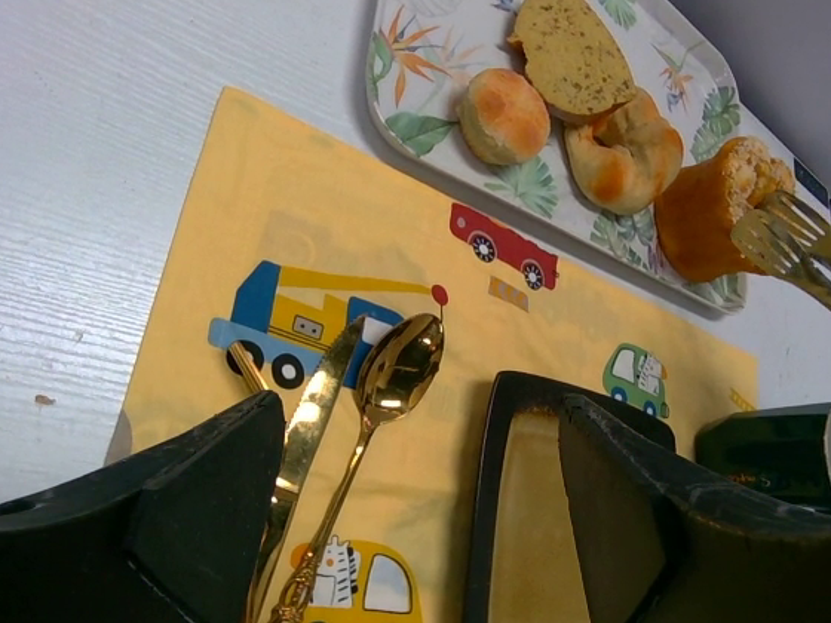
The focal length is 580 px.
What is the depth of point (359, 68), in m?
0.364
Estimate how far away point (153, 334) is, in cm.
26.7
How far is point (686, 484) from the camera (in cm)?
8.6
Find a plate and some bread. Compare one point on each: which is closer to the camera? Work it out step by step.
Plate: at (439, 31), depth ≈ 40.5 cm
Bread: at (710, 195), depth ≈ 48.1 cm
Comparison: 40.5 < 48.1
Closer: plate
